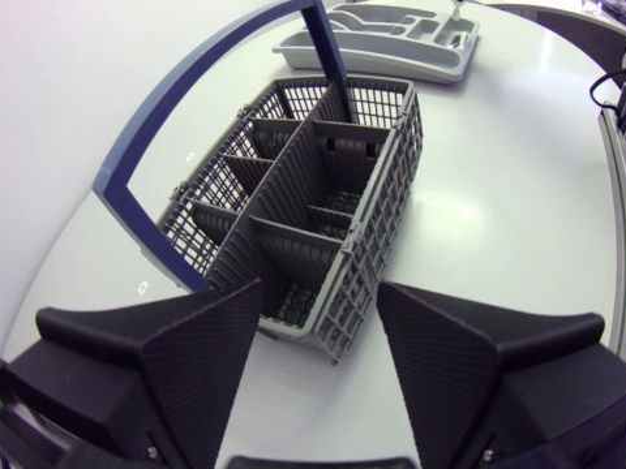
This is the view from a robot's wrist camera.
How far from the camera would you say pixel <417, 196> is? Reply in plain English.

That's 29.8 cm.

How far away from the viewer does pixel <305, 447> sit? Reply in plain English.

Maybe 20.0 cm.

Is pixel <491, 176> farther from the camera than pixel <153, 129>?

Yes.

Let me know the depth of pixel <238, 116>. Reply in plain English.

Close to 25.4 cm.

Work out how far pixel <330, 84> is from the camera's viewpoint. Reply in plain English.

About 24.2 cm from the camera.

